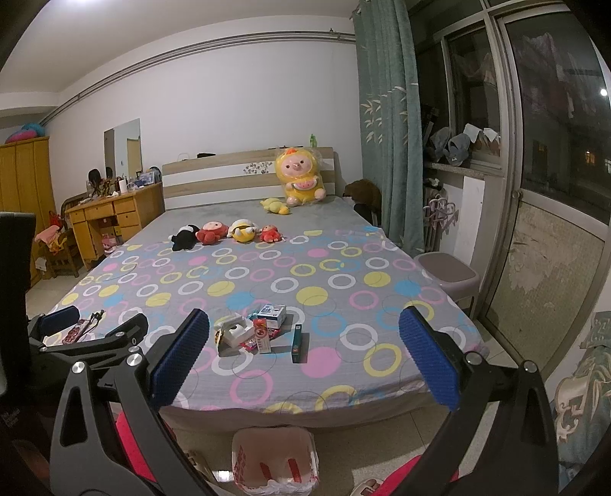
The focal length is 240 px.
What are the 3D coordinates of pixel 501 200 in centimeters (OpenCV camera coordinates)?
(97.9, -22.2, 85.3)

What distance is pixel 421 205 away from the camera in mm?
1258

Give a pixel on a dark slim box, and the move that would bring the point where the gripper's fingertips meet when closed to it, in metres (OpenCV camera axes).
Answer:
[297, 343], offset (-0.022, 0.206, 0.412)

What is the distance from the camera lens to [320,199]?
76.11 inches

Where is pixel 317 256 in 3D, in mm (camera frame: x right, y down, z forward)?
(54, 54, 1071)

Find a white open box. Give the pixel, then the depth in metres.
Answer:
(234, 331), 0.604 metres

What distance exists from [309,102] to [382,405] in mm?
2318

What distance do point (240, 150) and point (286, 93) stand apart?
72.8 centimetres

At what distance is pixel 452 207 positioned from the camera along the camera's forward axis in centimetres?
120.8

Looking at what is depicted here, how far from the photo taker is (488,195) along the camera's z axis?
849 millimetres

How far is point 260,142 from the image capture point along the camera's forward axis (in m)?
2.085

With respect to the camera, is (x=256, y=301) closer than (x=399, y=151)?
Yes

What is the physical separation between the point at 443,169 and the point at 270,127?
5.247ft

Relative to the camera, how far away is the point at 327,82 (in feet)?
6.156

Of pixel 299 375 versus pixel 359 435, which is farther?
pixel 359 435

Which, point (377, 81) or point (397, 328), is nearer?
point (397, 328)

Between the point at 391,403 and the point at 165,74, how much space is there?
3032mm

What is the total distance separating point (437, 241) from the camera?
141.9 cm

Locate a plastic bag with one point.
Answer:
[275,458]

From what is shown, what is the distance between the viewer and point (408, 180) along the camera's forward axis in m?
1.275
